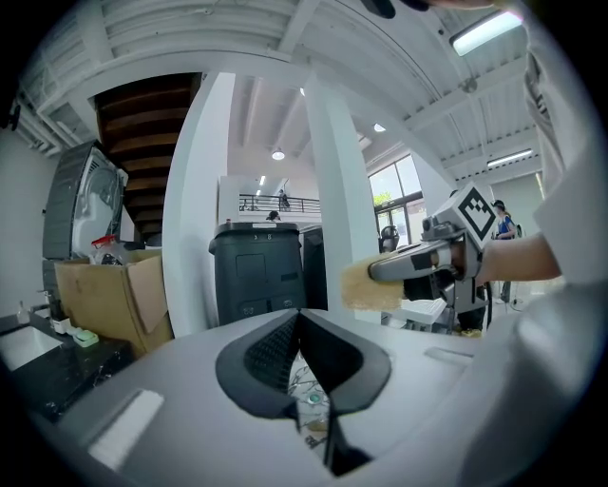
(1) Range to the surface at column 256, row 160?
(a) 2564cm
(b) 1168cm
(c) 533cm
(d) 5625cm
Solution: c
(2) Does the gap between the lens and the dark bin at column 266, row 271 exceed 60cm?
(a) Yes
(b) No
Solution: a
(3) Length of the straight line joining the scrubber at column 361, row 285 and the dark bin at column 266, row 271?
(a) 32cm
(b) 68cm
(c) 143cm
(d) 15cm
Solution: b
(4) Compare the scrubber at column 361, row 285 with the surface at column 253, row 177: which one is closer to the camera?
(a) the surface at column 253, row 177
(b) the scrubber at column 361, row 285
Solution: b
